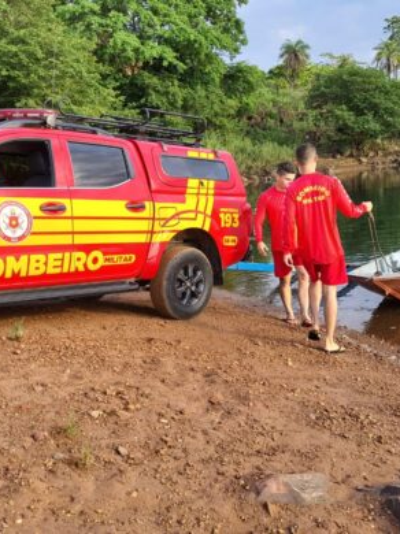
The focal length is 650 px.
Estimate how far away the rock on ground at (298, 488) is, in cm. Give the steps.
Opposite edges: (257, 488), (329, 488)
Physical span ≈ 38.7 cm
Span in the image = 329 − 257 = 72 px
Distance = focal length × physical span ÷ span in the image = 650 × 38.7 ÷ 72 = 349.4 cm
